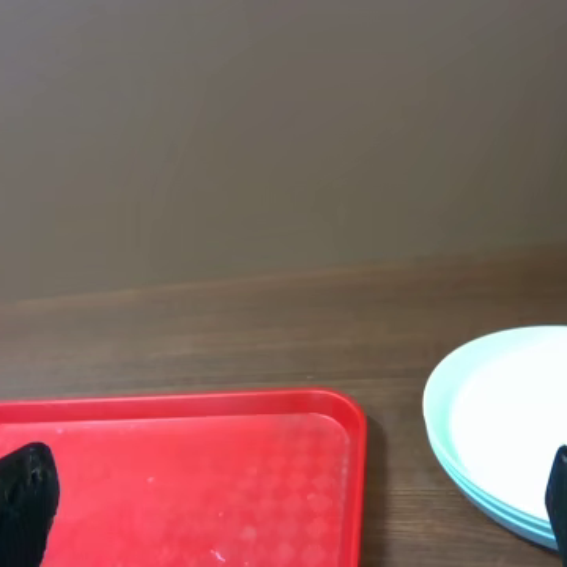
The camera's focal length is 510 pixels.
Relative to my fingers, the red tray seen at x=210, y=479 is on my left.
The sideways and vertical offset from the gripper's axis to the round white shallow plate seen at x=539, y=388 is 166 millimeters to the right and 147 millimeters down.
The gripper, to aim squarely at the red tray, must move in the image down.
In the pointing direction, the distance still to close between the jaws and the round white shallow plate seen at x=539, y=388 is 226 millimeters.
